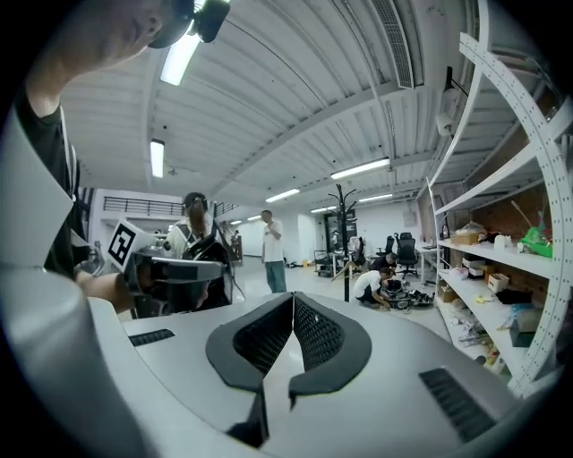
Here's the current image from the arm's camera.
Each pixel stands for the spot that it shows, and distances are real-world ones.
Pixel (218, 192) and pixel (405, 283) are 5.41 m apart.
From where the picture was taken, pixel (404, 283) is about 2.34 m away.
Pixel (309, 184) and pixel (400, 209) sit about 4.01 m from each other.
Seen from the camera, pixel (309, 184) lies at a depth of 4.06 m.
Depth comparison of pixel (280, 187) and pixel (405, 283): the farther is pixel (280, 187).
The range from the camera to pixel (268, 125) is 1.75 m.
